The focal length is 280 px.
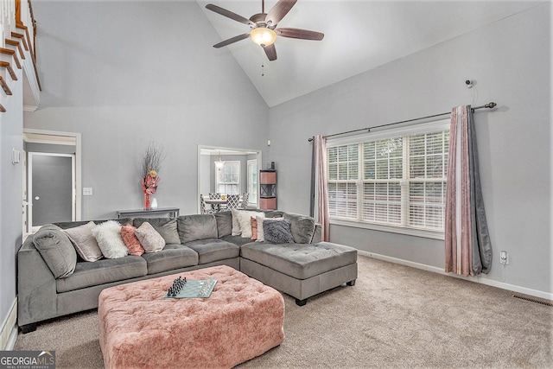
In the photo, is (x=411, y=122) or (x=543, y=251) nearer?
(x=543, y=251)

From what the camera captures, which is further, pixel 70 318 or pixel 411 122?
pixel 411 122

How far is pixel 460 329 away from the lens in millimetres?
2432

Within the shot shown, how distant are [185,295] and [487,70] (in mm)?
4258

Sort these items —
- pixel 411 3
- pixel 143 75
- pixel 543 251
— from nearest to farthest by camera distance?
pixel 543 251, pixel 411 3, pixel 143 75

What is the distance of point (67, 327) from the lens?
247 centimetres

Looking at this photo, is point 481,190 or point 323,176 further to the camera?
point 323,176

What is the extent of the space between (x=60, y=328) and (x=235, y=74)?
225 inches

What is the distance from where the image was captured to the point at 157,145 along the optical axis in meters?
5.55

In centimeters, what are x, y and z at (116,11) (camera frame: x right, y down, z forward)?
(-289, -311, 507)

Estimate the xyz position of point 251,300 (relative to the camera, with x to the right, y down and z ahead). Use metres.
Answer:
(-0.19, 0.85, 2.07)

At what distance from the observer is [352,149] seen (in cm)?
530

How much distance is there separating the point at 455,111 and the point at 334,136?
7.20 ft

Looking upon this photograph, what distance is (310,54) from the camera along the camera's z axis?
533cm

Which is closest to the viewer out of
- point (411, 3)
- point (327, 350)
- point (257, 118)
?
point (327, 350)

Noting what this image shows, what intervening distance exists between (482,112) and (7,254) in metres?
5.14

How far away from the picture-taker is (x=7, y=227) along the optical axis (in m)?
2.28

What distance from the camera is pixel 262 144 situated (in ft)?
23.5

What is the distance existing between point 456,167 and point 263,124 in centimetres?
459

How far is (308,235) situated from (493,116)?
9.01 ft

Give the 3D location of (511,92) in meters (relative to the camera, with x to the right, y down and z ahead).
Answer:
(2.78, -1.09, 3.33)

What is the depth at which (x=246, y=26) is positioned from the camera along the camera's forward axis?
5520 millimetres

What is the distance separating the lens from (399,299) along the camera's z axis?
308 cm
